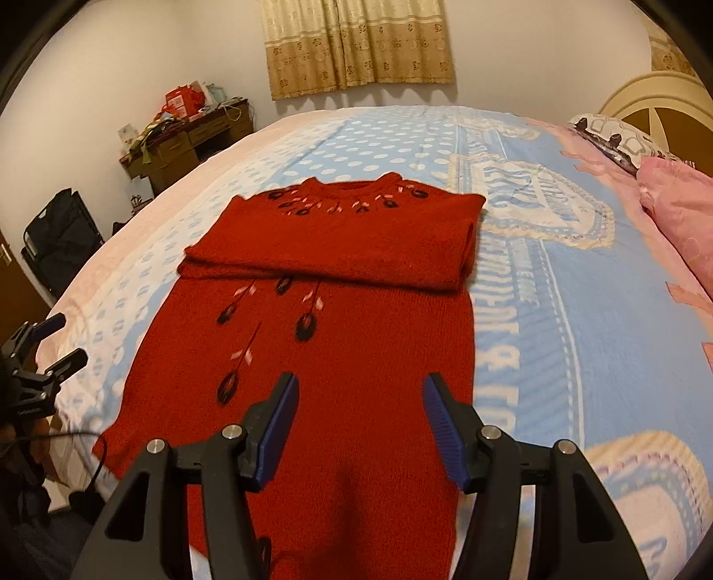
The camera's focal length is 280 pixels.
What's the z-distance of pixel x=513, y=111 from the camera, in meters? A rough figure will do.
About 1.45 m from the camera.
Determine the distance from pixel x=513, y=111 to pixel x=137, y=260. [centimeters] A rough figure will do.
Around 241 cm, point to point.
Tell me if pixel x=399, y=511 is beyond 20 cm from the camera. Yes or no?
no
